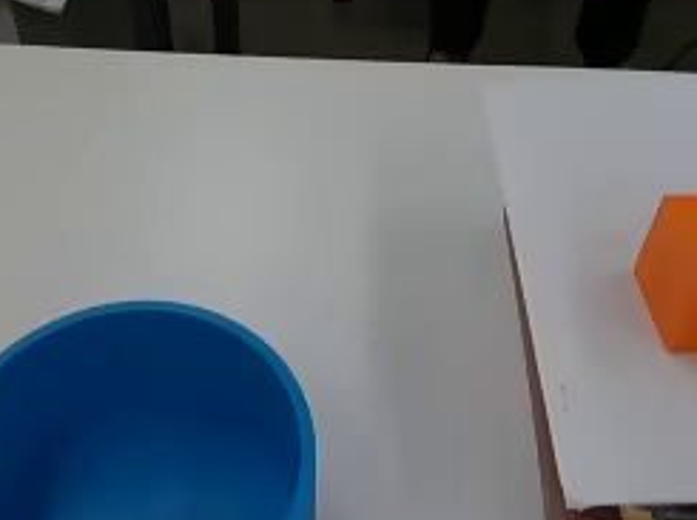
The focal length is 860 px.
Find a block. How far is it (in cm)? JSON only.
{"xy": [667, 262], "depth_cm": 39.6}
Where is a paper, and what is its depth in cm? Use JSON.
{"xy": [49, 1], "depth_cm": 141.9}
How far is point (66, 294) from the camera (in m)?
0.55
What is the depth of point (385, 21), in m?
2.15
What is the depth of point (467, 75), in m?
0.71
